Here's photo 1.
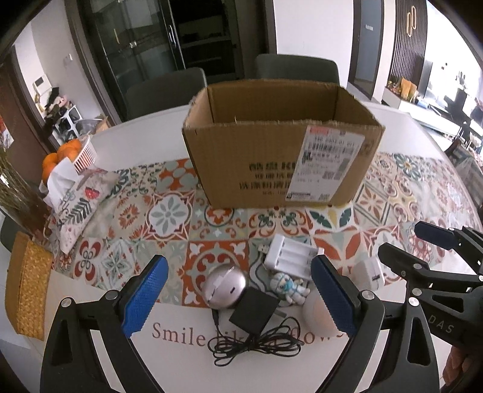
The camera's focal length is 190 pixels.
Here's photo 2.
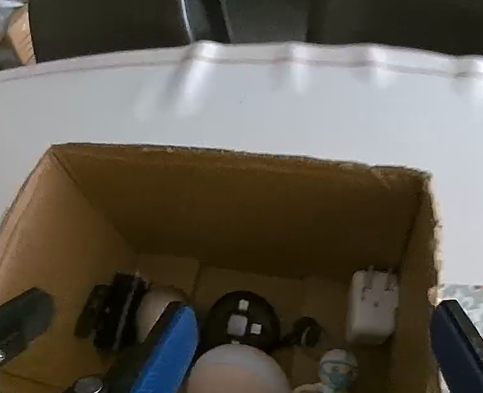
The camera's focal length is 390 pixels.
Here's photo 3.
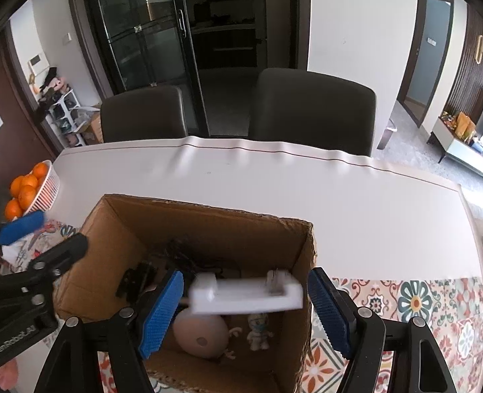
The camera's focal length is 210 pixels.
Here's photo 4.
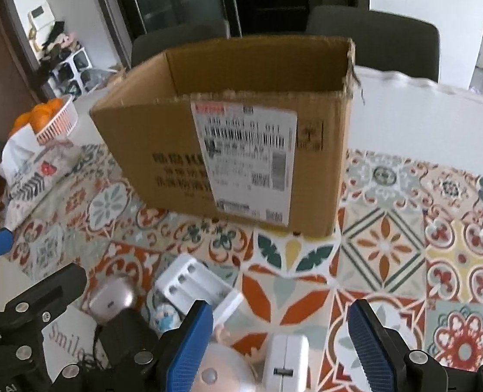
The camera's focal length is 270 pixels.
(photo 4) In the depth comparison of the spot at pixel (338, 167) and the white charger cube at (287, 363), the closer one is the white charger cube at (287, 363).
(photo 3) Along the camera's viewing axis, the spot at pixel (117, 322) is 0.061m out.
